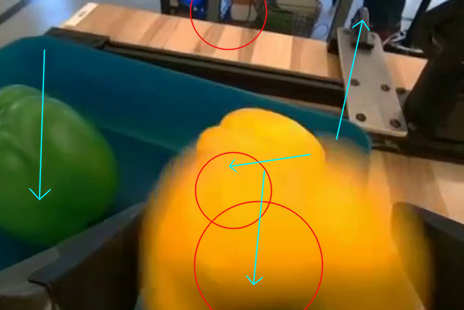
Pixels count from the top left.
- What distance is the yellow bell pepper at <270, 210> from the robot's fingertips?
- 0.7 inches
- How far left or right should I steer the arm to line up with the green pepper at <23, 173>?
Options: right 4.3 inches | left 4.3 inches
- left 4.3 inches
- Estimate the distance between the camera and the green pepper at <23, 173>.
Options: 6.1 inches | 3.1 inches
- 6.1 inches
